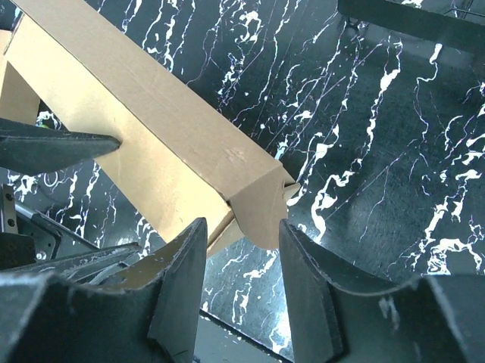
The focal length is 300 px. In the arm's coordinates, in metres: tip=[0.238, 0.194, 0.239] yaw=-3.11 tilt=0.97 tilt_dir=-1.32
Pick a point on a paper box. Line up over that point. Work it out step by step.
Paper box: at (184, 165)
Going straight down, the gripper lands at: (299, 211)
Gap right in the image ≈ -0.049 m
Gap up in the image ≈ 0.035 m
Image right, in the arm's axes = (cos(yaw), sin(yaw)) = (cos(-3.11), sin(-3.11)) = (-1.000, -0.032)
Image up, in the arm's axes = (-sin(yaw), cos(yaw)) = (0.032, -1.000)
Move = gap right * image right + gap up * image up = -0.049 * (-1.000, -0.032) + 0.035 * (0.032, -1.000) = (0.050, -0.033) m
New position = tip + move = (0.238, 0.194) + (0.050, -0.033) = (0.288, 0.161) m
Length of the move = sqrt(0.050^2 + (-0.033)^2) = 0.060 m
Lined up already (within 0.02 m)? 0.060 >= 0.02, so no
